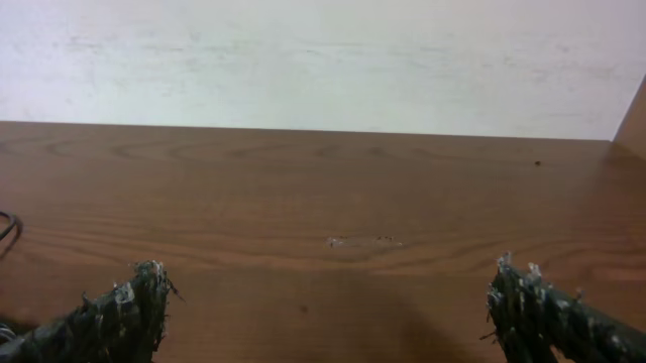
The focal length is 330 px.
Please estimate how far the surface at (49, 168) lies from the surface at (319, 183).
[a] 30.4 inches [b] 15.3 inches
b
Estimate how far from the lens the surface at (422, 234) is.
[a] 22.6 inches [b] 14.7 inches
b
From this vantage point, how far off is the surface at (247, 284)?
[a] 11.9 inches [b] 4.5 inches [c] 2.8 inches [d] 7.4 inches
a
How far is the surface at (519, 175) to the surface at (247, 284)?
[a] 17.0 inches [b] 29.3 inches
a
Please report the distance between the lens and the surface at (533, 184).
[a] 18.9 inches [b] 34.2 inches [c] 113.0 inches [d] 62.2 inches
a
Tell me the distance between the surface at (533, 184) and the surface at (422, 234).
[a] 4.2 inches [b] 19.5 inches [c] 9.1 inches [d] 2.0 inches
c
